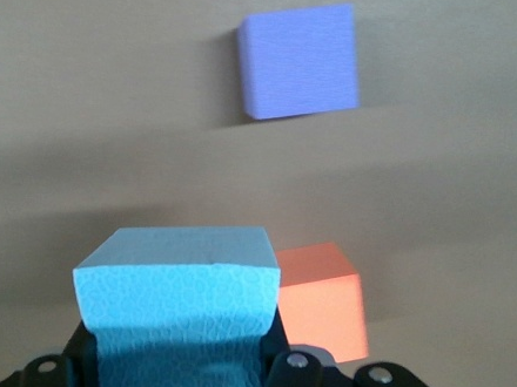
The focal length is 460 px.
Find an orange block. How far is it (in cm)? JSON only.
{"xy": [324, 305], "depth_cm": 28.2}
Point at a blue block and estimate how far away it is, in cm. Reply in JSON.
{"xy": [176, 326], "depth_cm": 13.2}
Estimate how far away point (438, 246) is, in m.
0.34
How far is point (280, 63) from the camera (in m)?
0.25
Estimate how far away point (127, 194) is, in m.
0.32
